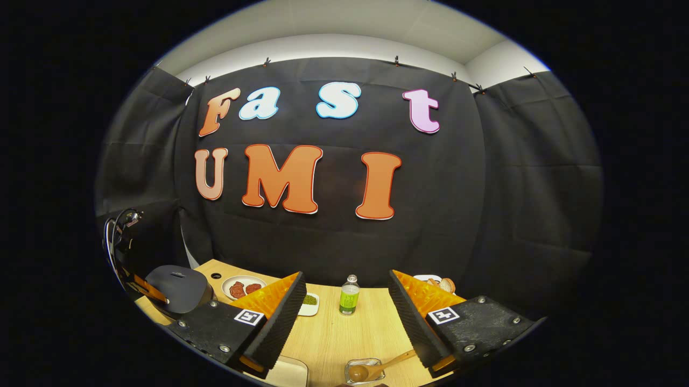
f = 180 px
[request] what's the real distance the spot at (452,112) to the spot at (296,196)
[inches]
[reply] 37.0 inches.
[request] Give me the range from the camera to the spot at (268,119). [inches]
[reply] 25.5 inches.
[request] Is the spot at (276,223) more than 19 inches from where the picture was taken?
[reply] Yes.
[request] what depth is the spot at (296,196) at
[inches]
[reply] 26.7 inches.
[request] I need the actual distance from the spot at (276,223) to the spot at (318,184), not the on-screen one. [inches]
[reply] 10.5 inches.
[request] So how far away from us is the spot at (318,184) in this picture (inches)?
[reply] 26.7 inches.
